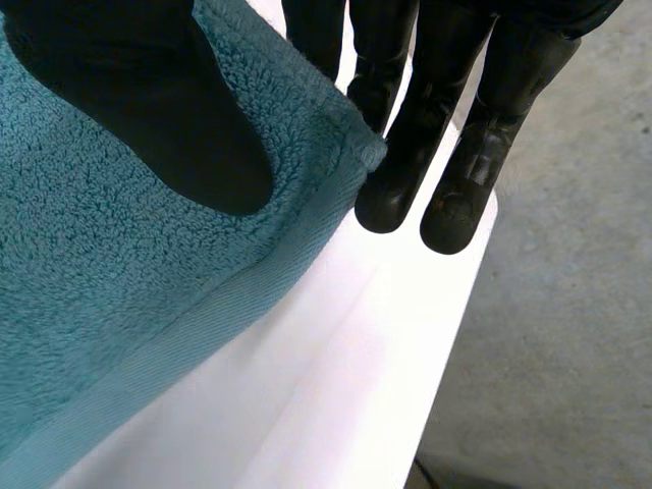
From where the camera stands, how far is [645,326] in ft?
2.22

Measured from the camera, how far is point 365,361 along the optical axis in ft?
1.10

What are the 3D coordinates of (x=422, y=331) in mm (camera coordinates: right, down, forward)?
(101, 91, 405)

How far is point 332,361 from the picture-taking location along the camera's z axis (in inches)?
12.26

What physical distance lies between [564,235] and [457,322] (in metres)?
0.33

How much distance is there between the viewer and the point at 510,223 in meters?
0.69

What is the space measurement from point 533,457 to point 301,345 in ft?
3.40

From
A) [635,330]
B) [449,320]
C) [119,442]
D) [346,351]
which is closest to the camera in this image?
[119,442]

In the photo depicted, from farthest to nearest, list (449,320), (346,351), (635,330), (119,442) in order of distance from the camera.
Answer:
(635,330)
(449,320)
(346,351)
(119,442)

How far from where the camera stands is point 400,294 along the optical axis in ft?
1.30

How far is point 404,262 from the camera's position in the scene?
419 millimetres

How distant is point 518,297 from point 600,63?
0.43 metres

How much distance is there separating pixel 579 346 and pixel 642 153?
1.296ft

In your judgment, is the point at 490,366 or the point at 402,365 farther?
the point at 490,366

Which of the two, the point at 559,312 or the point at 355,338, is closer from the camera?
the point at 355,338

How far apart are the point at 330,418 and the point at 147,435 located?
13.3cm

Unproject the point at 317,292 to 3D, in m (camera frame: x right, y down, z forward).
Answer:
(-0.004, 0.041, 0.321)

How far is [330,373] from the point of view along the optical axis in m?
0.31

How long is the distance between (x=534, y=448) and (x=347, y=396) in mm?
949

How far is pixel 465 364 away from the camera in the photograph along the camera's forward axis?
951 mm

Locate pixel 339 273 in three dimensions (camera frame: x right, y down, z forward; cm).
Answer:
(1.5, 2.8, 34.5)

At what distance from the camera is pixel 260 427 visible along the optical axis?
25.6 centimetres

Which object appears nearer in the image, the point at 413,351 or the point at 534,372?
the point at 413,351
